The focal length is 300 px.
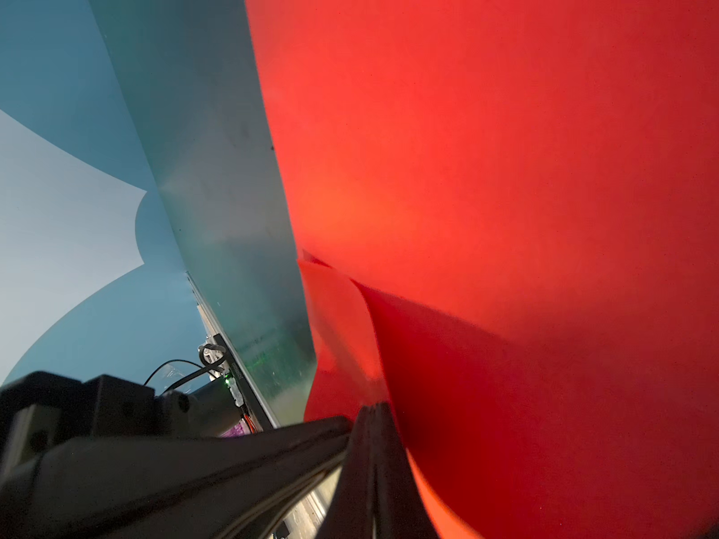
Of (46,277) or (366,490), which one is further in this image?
(46,277)

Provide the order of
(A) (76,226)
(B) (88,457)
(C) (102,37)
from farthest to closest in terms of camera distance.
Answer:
(A) (76,226) → (C) (102,37) → (B) (88,457)

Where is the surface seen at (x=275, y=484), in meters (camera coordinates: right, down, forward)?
(-0.021, 0.050, 0.079)

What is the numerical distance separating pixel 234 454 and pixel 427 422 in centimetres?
4.9

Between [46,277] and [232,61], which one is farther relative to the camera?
[46,277]

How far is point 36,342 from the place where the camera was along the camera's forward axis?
1.765 ft

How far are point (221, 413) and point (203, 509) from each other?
1.234ft

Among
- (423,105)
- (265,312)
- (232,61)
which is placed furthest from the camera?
(265,312)

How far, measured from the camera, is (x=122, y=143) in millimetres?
498

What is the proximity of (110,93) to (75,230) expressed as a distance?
0.707 feet

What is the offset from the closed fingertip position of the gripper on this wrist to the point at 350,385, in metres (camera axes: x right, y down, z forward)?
(-0.005, -0.008, 0.010)

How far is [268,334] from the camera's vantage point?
0.655 ft

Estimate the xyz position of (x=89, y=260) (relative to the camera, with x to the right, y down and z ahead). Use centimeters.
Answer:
(-46.6, -1.5, 53.7)

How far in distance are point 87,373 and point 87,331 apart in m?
0.09

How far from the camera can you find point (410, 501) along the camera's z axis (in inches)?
2.50

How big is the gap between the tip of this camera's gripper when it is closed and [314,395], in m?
0.04

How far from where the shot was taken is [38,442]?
3.63 inches

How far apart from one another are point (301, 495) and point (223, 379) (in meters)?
0.37

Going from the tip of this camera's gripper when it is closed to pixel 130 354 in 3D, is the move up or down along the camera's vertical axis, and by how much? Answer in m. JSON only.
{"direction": "down", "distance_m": 0.114}

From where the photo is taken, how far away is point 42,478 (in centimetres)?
7.1

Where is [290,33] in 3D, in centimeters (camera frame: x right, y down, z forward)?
(-1.6, -5.1, 6.8)

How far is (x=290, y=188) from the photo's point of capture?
91 mm

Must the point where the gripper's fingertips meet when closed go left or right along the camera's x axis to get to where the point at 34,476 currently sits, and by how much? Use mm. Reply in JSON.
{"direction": "left", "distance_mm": 74}

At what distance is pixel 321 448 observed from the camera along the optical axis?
87mm

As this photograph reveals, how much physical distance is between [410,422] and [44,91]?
0.64m

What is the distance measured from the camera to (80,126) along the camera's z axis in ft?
1.52

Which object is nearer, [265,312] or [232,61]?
[232,61]
